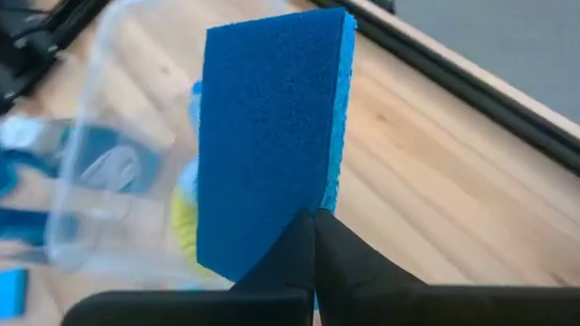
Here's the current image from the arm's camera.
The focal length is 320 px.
<question>Less than 10 cm from the camera: is that where the spot at 433,213 is? Write 1 for yes and 0 for no.</question>
<answer>0</answer>
<question>From this vantage point, how far off is the spot at 91,155? [centimetres]</question>
<answer>39.5 cm.</answer>
<question>hey which is further back, the spot at 160,278 or the spot at 131,245</question>
<answer>The spot at 131,245.</answer>
<question>Does the spot at 371,256 or the spot at 281,40 sit farther from the camera?</question>
<answer>The spot at 281,40.</answer>
<question>Find the depth of the spot at 24,296. [centimetres]</question>
<answer>42.8 cm.</answer>
<question>If you measured straight from the spot at 371,256 to the spot at 281,40 with a ruler, what would you get? [centimetres]</question>
<answer>7.9 cm.</answer>
